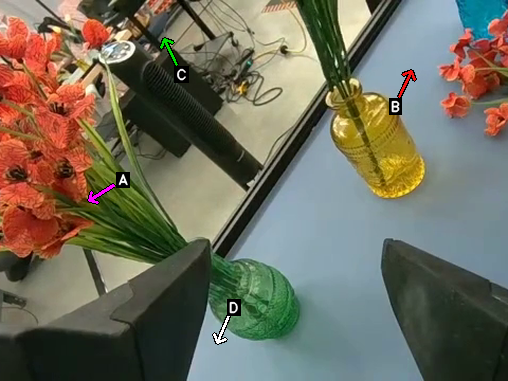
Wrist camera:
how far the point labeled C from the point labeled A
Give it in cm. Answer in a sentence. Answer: The 3D distance between the point labeled C and the point labeled A comes to 388.9 centimetres.
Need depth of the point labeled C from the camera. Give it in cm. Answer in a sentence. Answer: The photo places the point labeled C at a depth of 364.5 centimetres.
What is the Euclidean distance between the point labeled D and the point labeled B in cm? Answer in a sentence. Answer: The distance of the point labeled D from the point labeled B is about 41.6 centimetres.
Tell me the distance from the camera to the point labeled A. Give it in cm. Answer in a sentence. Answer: The camera's distance to the point labeled A comes out to 19.9 centimetres.
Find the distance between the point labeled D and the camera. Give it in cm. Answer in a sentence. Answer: The camera sees the point labeled D at a depth of 39.6 centimetres.
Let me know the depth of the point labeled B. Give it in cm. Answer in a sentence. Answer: The camera's distance to the point labeled B comes out to 43.9 centimetres.
